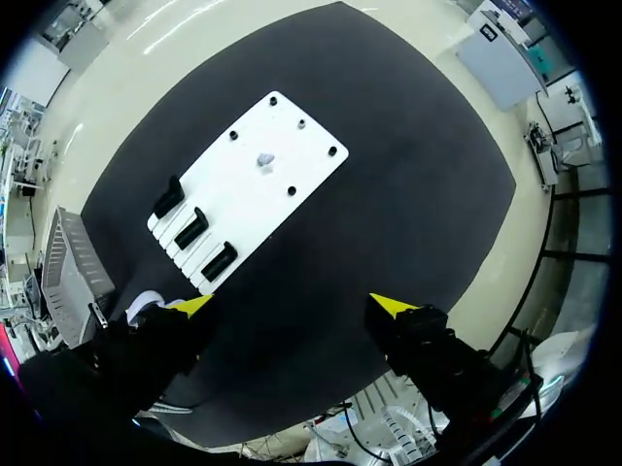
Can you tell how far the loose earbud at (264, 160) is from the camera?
0.245 meters
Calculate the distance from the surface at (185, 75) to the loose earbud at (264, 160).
0.287 meters
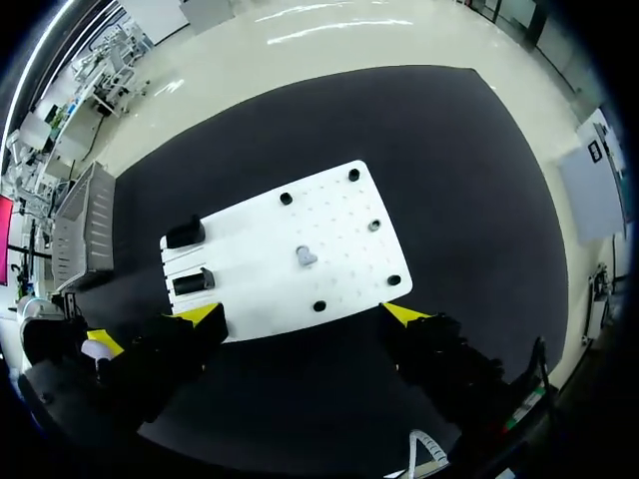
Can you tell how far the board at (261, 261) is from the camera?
0.228 meters
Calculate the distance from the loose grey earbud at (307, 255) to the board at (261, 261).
0.064 meters
